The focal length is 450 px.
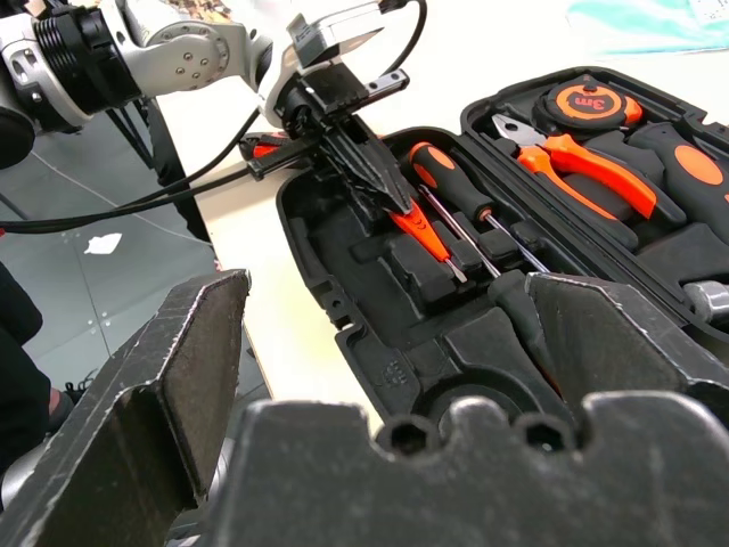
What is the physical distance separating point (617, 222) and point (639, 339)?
0.217m

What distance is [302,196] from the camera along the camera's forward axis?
31.5cm

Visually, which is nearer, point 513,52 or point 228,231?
point 228,231

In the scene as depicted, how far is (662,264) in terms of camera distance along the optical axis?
0.235 m

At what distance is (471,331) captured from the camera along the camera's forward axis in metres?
0.225

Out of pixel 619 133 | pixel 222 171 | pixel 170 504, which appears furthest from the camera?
pixel 222 171

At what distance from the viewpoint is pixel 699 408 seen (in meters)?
0.051

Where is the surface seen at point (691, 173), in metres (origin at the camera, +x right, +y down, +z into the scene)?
(0.197, -0.056, 0.267)

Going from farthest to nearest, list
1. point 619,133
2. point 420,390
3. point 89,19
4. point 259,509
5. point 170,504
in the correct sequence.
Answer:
point 619,133, point 89,19, point 420,390, point 170,504, point 259,509

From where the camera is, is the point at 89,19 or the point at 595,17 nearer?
the point at 89,19

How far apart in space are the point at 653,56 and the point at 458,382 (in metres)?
0.361

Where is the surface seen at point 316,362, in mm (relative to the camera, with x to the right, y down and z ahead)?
(-25, 52, 250)

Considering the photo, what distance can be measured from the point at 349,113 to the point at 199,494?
265 mm

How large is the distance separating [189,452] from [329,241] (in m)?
0.240

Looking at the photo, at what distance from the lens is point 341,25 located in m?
0.242

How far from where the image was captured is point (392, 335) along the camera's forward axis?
9.74 inches

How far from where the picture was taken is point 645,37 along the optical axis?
1.344 ft

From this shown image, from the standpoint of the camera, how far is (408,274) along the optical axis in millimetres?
255

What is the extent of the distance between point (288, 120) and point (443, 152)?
0.368 feet

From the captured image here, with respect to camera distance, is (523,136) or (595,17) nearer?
(523,136)

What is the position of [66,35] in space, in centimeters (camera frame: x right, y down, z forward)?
(-16.6, -13.1, 25.5)

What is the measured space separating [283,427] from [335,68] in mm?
285

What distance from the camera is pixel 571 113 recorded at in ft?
1.062
